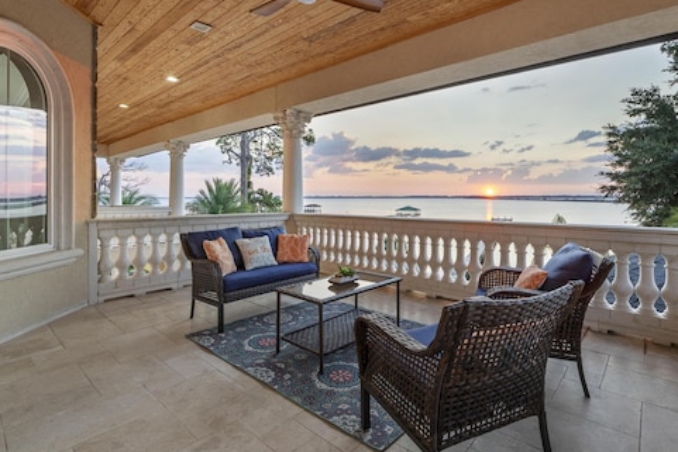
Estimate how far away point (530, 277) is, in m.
2.44
